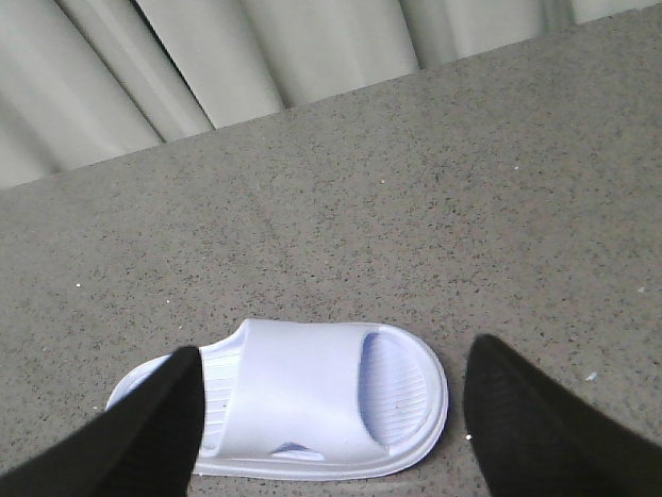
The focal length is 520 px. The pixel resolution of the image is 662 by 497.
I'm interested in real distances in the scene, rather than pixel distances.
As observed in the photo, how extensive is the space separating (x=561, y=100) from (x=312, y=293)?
28.8cm

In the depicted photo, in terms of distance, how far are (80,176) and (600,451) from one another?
2.436 ft

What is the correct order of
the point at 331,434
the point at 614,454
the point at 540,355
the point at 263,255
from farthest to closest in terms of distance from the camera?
the point at 263,255, the point at 540,355, the point at 331,434, the point at 614,454

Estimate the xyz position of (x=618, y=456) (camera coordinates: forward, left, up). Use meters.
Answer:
(0.069, -0.038, -0.027)

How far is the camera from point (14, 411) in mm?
448

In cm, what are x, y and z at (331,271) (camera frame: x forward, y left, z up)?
(43.1, 0.0, -1.9)

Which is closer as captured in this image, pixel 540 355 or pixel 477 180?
pixel 540 355

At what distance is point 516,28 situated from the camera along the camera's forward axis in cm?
55.1

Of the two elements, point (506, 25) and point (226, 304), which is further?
point (506, 25)

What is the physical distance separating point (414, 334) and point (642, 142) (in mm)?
240

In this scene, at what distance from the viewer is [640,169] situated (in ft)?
1.286

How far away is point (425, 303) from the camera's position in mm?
379

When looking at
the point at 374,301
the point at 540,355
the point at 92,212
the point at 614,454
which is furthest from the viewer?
the point at 92,212

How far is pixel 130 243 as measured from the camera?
55.7 cm

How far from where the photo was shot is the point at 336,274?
0.428m

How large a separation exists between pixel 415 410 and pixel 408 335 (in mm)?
46

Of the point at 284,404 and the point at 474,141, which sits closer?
the point at 284,404

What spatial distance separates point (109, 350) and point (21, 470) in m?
0.420

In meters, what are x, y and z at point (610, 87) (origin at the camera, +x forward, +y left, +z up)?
(0.463, -0.249, 0.143)

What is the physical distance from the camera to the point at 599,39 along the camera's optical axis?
0.514m

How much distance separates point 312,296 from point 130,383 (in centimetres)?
14.9

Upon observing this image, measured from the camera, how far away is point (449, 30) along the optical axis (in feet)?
1.855

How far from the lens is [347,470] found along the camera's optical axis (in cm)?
30.6
